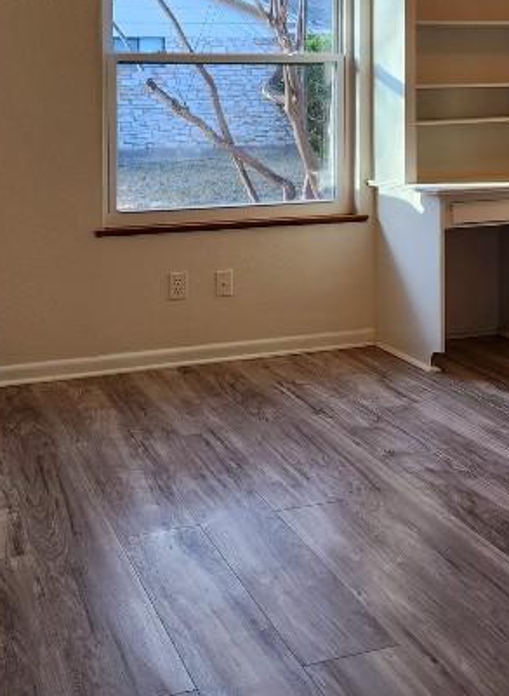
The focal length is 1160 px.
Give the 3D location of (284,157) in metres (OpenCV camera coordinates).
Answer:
(0.14, -0.89, 5.41)

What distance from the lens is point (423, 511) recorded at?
335cm

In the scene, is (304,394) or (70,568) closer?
(70,568)

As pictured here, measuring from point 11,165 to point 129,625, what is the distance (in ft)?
9.06

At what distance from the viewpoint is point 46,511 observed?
347cm

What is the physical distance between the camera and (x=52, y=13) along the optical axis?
4.92 m

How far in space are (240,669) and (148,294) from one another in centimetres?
295

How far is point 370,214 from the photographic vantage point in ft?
18.0

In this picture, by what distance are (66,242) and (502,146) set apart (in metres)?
2.18

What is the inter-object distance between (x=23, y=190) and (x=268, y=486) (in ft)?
6.66

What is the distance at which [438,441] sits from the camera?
4.03 meters

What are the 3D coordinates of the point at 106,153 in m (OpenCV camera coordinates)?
(-0.64, -0.85, 5.10)

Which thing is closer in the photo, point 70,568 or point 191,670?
point 191,670

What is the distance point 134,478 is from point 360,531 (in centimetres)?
87

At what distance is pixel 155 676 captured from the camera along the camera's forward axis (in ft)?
8.00

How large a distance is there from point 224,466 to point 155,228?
5.43 ft

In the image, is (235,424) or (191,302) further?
(191,302)

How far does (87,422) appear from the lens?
14.4ft

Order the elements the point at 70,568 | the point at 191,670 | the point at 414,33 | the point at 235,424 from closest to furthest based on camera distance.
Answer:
1. the point at 191,670
2. the point at 70,568
3. the point at 235,424
4. the point at 414,33

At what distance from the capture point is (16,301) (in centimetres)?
503

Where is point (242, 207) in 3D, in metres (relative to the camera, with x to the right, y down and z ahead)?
(-0.05, -0.65, 5.35)

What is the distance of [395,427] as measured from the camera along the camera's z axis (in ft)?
13.8

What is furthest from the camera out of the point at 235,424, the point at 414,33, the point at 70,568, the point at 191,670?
the point at 414,33
